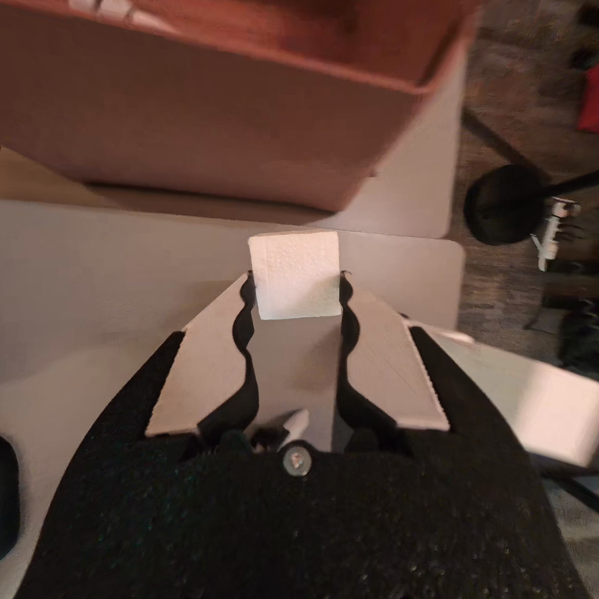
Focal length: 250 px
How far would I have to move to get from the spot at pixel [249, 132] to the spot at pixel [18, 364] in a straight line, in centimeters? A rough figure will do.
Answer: 42 cm.
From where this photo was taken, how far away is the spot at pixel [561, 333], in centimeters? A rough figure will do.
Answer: 138 cm.
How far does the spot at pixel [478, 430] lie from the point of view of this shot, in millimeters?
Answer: 61 mm.
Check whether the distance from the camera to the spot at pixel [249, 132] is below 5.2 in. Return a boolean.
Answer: False
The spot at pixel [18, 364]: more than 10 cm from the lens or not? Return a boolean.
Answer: True
